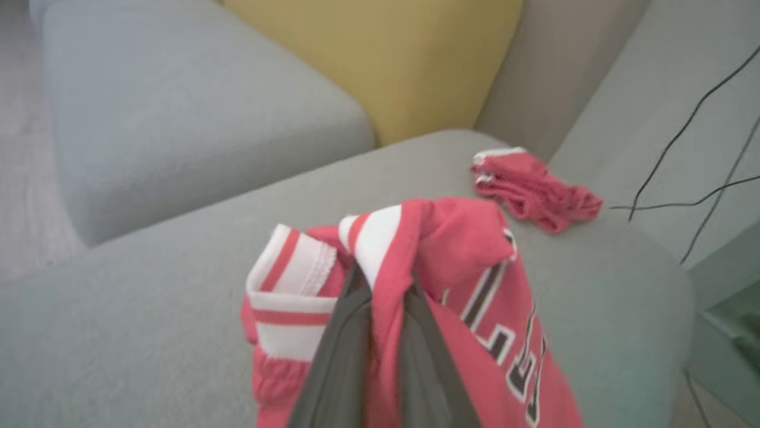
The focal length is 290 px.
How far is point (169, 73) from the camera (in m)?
0.571
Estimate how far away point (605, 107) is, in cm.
82.6
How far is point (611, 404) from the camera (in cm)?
26.1
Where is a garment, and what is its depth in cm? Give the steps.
Pixel: (513, 177)
Opposite edges: (476, 155), (578, 220)
Size in pixels = sqrt((578 - 476)**2 + (220 - 155)**2) = 121 px
Physical size ~ 17.0 cm
Depth = focal length * physical size / size in pixels = 290 * 17.0 / 121 = 40.7 cm
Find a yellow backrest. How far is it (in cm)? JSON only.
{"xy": [410, 52], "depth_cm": 57.4}
